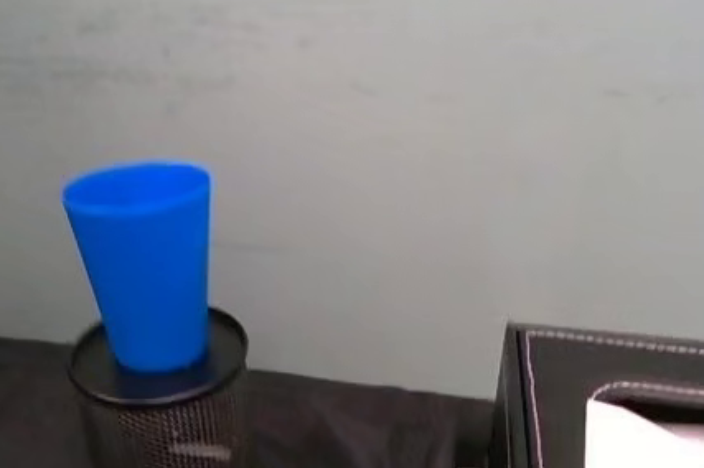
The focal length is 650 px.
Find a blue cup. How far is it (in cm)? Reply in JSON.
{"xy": [139, 218], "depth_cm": 25.0}
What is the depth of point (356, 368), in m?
0.804
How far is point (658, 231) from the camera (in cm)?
64.1
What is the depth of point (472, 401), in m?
0.421
